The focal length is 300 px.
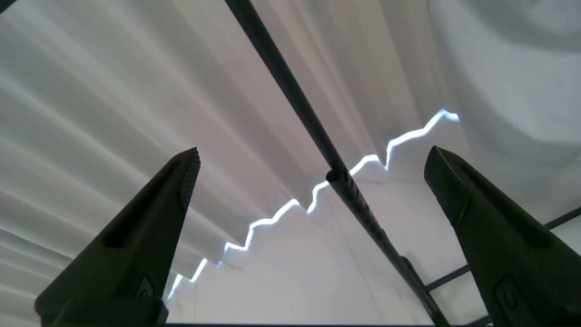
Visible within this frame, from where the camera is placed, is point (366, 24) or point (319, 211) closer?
point (366, 24)

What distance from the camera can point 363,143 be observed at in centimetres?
128.9

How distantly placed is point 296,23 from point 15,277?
1493mm

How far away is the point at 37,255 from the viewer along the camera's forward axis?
1161mm

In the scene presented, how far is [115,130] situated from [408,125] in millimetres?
1163

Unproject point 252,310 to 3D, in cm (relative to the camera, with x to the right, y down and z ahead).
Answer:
(-14.1, 59.5, 119.9)

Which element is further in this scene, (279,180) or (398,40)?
(279,180)

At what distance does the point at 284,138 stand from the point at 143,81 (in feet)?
1.802

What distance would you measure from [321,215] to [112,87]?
0.939m

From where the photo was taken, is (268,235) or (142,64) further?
(268,235)

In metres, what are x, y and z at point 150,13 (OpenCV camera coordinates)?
(-0.392, -0.434, 0.833)

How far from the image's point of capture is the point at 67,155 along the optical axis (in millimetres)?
992

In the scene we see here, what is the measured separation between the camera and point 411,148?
128.6cm

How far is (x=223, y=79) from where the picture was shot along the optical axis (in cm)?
100.9

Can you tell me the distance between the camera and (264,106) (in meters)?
1.108

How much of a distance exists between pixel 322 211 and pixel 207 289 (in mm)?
662

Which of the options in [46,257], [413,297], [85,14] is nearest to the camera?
[85,14]

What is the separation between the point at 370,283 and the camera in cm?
102.5

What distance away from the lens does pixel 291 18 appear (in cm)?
93.4

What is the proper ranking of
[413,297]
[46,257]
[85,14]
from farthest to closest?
[46,257], [413,297], [85,14]

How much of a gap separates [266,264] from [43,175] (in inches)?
35.62

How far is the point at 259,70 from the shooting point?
101.3 cm

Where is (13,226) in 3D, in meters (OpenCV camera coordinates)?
(-1.006, 0.226, 1.068)
